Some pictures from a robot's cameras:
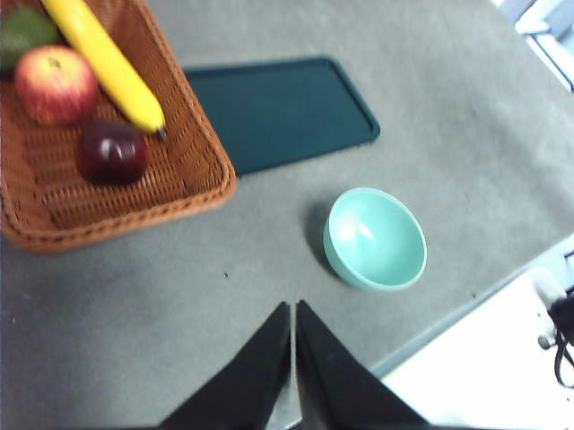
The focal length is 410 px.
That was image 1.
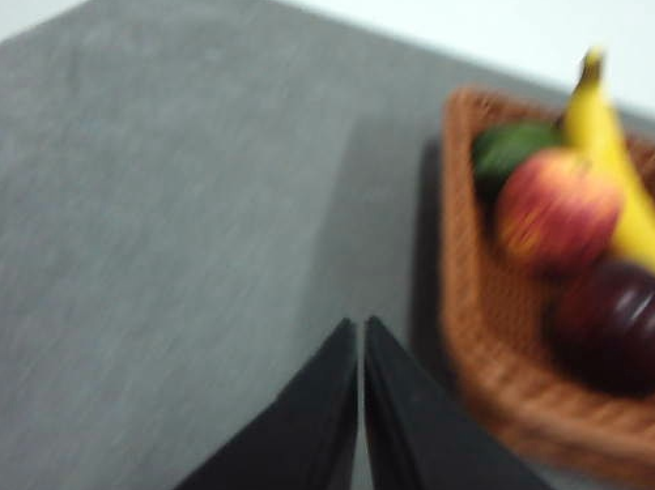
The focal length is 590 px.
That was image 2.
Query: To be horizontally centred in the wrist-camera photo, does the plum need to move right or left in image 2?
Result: left
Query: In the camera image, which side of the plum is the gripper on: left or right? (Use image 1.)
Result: right
